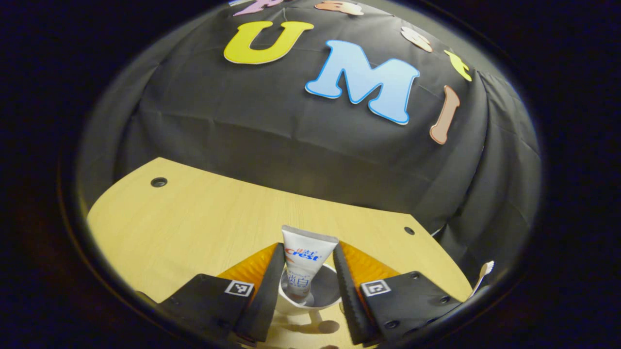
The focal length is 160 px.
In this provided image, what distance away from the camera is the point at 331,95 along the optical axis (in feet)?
1.28

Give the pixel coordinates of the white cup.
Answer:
(310, 300)

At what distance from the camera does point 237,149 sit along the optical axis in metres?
0.43

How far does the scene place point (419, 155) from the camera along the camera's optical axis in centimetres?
50.1

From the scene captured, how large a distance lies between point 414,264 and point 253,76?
798mm

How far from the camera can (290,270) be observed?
0.12 m

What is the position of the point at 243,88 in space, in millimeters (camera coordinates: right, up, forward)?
(-200, 306, 360)

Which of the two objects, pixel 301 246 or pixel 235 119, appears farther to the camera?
pixel 235 119

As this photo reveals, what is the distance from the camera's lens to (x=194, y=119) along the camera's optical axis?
37.4 cm

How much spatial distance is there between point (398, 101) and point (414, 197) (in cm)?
46.0

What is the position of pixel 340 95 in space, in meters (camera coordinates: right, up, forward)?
(0.091, 0.281, 0.395)

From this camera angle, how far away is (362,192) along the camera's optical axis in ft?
1.76

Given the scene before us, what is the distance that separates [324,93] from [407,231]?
625 mm

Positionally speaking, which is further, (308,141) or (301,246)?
(308,141)

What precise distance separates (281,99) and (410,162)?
0.52 metres

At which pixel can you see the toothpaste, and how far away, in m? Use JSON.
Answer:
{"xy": [304, 264], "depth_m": 0.113}

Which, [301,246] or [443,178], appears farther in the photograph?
[443,178]

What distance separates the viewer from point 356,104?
0.41 meters

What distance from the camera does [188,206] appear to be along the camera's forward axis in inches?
10.86
